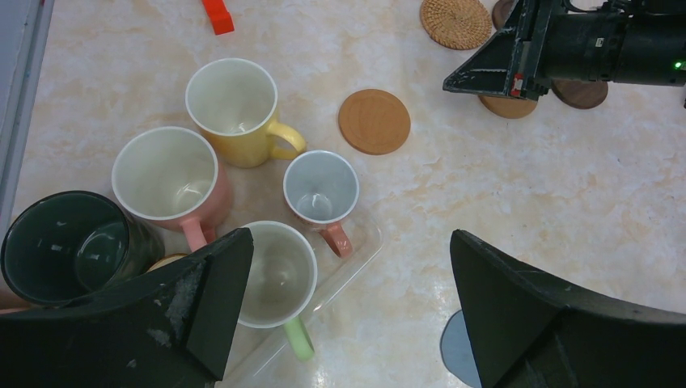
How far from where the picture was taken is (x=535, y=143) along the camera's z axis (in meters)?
0.461

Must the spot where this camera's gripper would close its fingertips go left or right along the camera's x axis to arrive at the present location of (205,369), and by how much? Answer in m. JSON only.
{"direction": "left", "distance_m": 0.042}

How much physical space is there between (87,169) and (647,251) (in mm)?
670

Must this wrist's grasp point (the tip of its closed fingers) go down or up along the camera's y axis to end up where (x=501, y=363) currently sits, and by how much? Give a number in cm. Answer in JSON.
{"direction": "down", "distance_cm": 2.8}

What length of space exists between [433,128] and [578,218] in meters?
0.215

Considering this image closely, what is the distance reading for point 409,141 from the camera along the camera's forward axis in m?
0.438

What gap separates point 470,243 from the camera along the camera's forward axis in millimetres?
123

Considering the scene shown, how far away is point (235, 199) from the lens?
1.271ft

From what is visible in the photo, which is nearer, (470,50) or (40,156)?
(40,156)

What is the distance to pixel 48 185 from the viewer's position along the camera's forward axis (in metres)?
0.366

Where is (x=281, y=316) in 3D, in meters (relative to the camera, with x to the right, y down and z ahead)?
(-0.052, 0.094, 0.269)

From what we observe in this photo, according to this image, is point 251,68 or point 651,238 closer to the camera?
point 251,68

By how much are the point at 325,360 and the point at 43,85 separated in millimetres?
443

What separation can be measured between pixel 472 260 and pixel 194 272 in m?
0.089

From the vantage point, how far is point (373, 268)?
384mm

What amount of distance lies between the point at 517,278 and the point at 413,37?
18.47 inches

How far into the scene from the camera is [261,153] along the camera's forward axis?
36.5cm

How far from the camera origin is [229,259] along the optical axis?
0.120m

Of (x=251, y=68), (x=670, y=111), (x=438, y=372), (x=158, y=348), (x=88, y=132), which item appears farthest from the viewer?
(x=670, y=111)

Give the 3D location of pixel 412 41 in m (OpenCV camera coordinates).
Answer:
(0.090, -0.213, 0.486)

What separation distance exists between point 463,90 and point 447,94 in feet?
0.276

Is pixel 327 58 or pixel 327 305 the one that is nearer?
pixel 327 305

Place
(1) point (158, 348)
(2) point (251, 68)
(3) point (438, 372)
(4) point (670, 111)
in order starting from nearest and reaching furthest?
(1) point (158, 348) < (2) point (251, 68) < (3) point (438, 372) < (4) point (670, 111)

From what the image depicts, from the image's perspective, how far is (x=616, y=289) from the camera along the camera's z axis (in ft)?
1.356

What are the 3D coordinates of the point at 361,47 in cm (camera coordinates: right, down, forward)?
(1.7, -19.9, 47.2)

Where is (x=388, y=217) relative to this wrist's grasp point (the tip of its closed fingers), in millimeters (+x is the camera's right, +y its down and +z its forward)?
(46, 8, 255)

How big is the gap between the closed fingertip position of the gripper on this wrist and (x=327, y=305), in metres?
0.239
